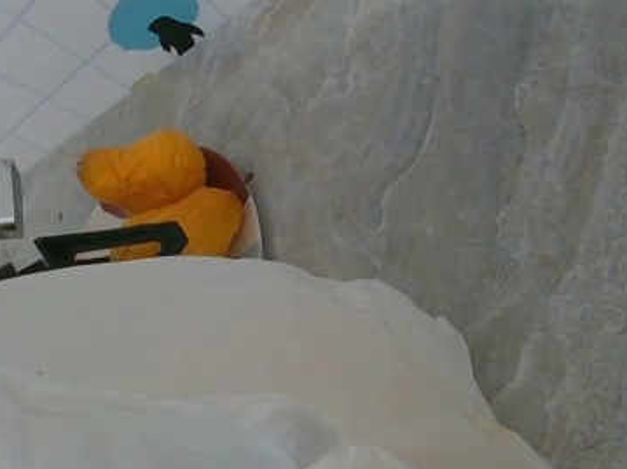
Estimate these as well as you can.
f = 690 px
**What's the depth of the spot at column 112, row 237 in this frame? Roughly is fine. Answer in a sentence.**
The spot at column 112, row 237 sits 35 centimetres from the camera.

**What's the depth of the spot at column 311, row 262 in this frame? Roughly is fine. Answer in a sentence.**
The spot at column 311, row 262 sits 39 centimetres from the camera.

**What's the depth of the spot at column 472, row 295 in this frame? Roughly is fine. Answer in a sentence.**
The spot at column 472, row 295 sits 32 centimetres from the camera.

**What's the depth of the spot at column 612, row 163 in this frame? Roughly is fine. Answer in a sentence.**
The spot at column 612, row 163 sits 30 centimetres from the camera.

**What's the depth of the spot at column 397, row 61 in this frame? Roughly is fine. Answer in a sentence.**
The spot at column 397, row 61 sits 40 centimetres from the camera.

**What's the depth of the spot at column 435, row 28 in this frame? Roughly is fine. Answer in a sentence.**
The spot at column 435, row 28 sits 39 centimetres from the camera.

